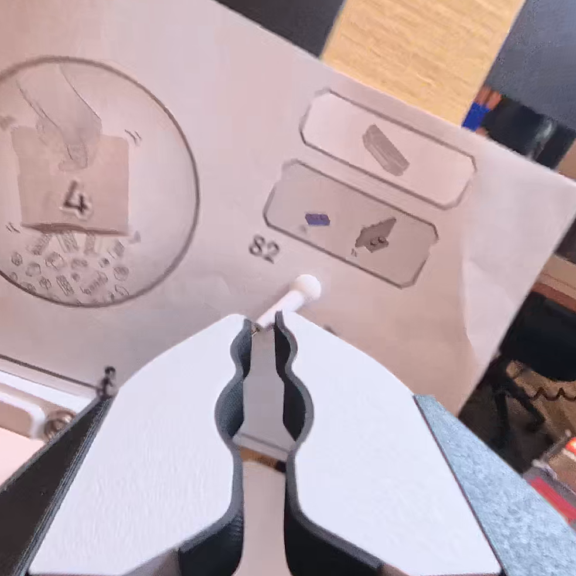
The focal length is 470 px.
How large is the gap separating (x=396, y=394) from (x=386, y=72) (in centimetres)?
10.4

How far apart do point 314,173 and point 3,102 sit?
0.297 feet

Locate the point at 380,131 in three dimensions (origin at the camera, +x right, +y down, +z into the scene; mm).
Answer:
(27, -45, 150)

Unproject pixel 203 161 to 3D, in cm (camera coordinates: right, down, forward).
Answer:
(-2.6, -3.6, 14.6)

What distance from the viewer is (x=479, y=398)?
2344 millimetres

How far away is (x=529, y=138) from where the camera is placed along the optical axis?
31.1 cm

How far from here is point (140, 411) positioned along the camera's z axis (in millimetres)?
87

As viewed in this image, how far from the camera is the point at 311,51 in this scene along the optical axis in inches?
5.83

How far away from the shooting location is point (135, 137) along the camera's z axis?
0.467ft

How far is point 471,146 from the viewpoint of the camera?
0.499ft

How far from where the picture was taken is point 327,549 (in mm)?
64

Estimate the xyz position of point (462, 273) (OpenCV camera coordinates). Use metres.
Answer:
(0.056, -0.003, 0.157)

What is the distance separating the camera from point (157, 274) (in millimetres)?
147

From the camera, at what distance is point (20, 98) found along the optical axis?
137 mm
